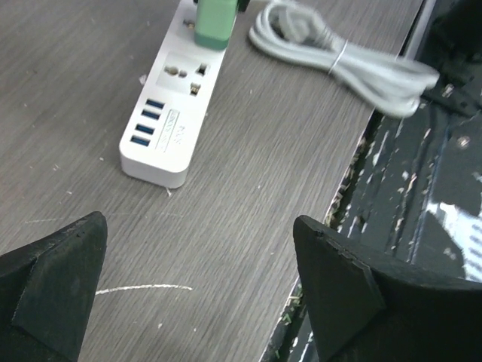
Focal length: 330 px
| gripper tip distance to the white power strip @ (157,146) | 9.3 cm. |
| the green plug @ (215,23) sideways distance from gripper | 1.0 cm right. |
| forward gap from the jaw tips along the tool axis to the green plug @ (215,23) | 15.1 cm. |
